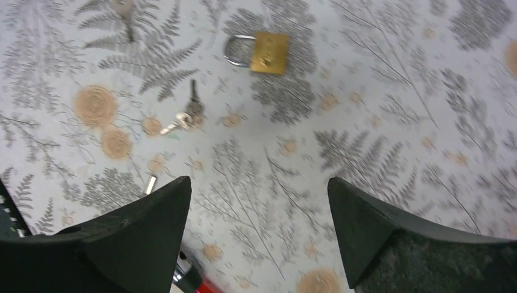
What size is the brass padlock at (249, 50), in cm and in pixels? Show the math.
Physical size ≈ 6.0 cm
Edge pixels: (223, 48), (286, 54)
Apparent size = √((286 − 223)² + (54 − 48)²) = 63 px
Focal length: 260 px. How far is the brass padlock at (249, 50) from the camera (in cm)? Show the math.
Depth = focal length × physical size ÷ apparent size = 260 × 6.0 ÷ 63 = 24.8 cm
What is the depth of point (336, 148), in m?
0.264
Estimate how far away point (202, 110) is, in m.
0.255
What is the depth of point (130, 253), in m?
0.080
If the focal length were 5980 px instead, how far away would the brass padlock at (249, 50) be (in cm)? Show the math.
Depth = focal length × physical size ÷ apparent size = 5980 × 6.0 ÷ 63 = 569.5 cm
